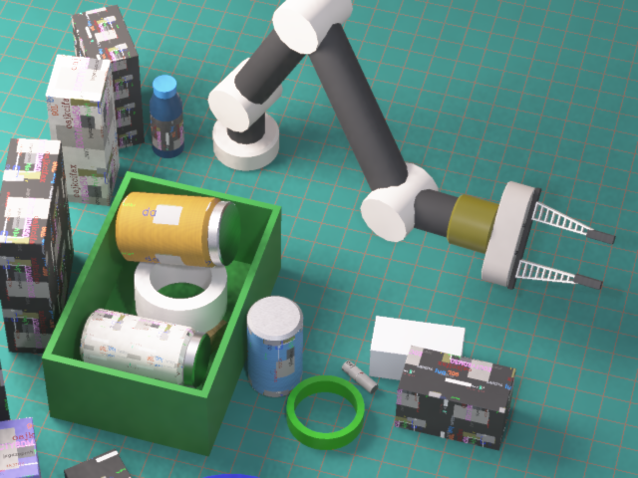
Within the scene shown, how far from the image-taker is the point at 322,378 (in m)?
2.555

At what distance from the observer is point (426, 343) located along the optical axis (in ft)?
8.378

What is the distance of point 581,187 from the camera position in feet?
9.149

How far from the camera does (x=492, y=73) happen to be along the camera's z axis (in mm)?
2919

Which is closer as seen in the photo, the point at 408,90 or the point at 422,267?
the point at 422,267

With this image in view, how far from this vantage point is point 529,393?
2.576 meters

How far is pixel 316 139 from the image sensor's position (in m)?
2.835

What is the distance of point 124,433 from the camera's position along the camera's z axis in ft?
8.280

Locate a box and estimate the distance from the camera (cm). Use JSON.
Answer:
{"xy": [455, 397], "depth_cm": 247.2}

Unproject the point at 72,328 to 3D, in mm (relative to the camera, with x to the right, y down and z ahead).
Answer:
(-293, 106, 2518)

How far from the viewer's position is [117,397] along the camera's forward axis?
2.469 m

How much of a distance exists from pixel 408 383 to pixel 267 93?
443mm

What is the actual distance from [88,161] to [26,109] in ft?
0.701

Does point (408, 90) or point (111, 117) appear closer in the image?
point (111, 117)

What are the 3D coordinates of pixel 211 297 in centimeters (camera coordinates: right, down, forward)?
(-12.9, 7.0, 255.0)

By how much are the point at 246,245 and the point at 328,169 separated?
0.197 m

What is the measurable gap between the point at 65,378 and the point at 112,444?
107 millimetres

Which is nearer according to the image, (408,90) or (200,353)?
(200,353)
